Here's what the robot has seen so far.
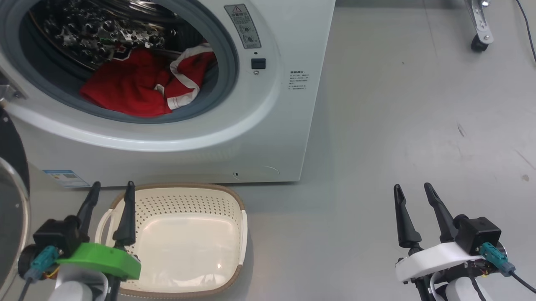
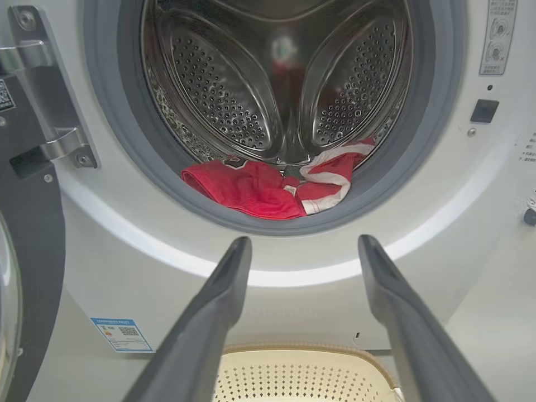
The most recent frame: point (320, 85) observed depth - 19.0 inches
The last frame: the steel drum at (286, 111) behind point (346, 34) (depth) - 3.8 inches
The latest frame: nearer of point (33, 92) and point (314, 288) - Point (33, 92)
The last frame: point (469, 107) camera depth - 8.7 inches
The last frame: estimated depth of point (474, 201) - 10.1 inches
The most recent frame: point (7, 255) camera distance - 5.7 inches
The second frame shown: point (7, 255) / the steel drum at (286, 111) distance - 18.0 inches
